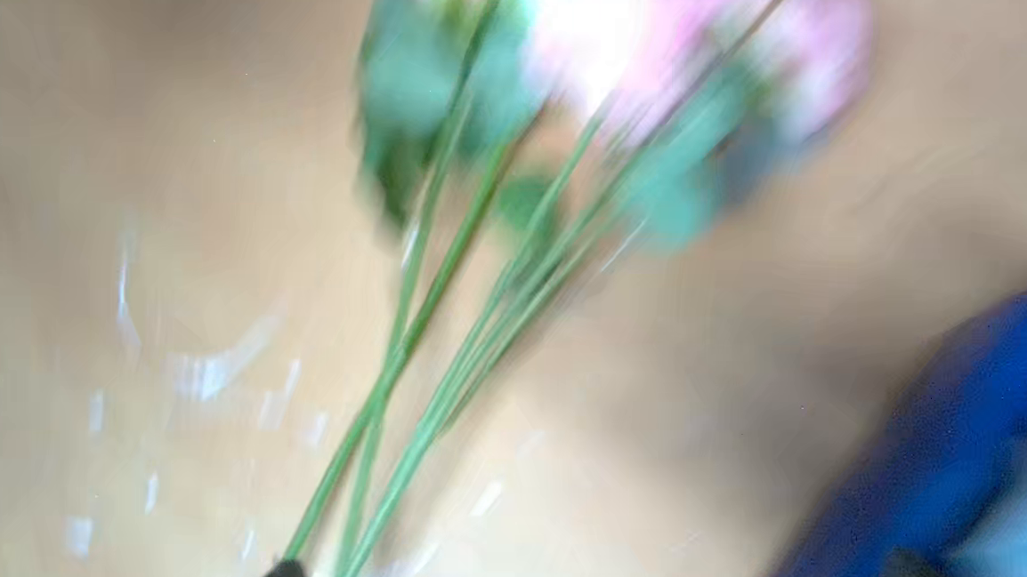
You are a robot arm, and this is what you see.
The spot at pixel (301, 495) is 0.0 cm above the table.
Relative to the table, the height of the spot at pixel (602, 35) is 4.7 cm.
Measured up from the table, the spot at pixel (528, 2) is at 4.1 cm.
